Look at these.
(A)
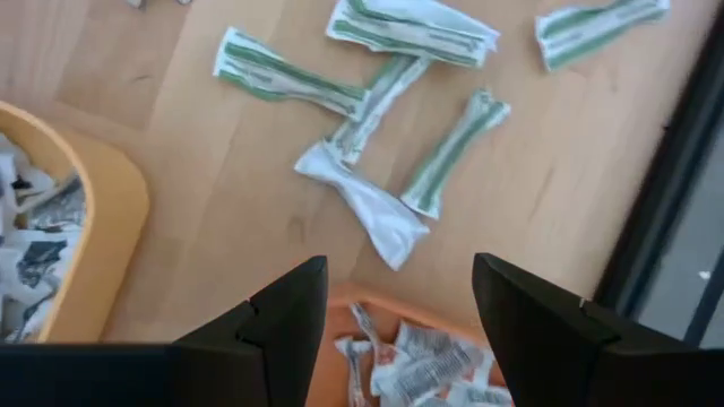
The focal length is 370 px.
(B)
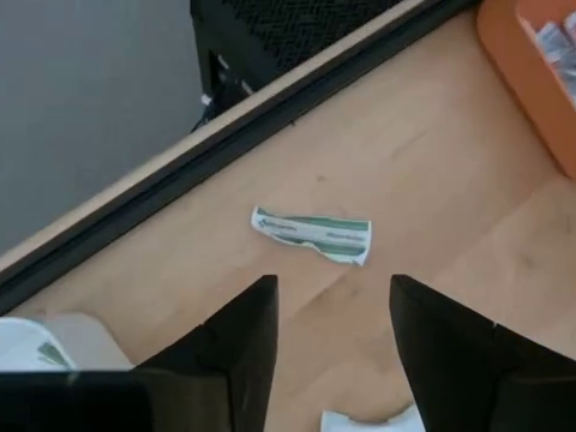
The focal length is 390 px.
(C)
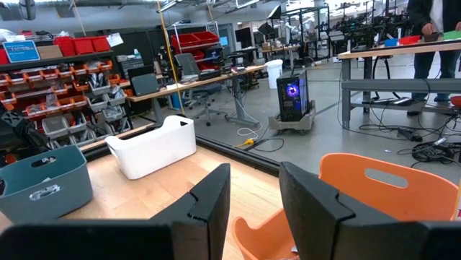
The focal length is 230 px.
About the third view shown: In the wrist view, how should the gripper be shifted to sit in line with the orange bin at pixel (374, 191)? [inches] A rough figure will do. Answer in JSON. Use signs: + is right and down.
{"right_in": 7, "down_in": 5}
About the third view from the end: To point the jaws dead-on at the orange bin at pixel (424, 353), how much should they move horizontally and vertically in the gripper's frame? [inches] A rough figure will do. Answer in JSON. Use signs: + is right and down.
{"right_in": 1, "down_in": 4}
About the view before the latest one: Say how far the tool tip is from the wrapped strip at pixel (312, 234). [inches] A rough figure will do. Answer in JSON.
{"result_in": 7}
